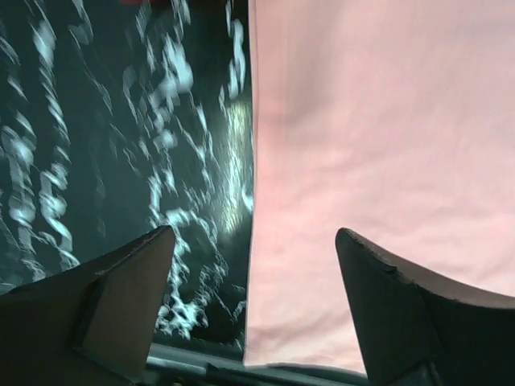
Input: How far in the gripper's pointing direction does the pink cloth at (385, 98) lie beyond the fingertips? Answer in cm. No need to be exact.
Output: 14
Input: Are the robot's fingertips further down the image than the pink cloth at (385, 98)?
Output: yes
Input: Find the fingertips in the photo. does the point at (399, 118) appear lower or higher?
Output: higher
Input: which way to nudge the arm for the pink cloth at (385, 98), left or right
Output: right
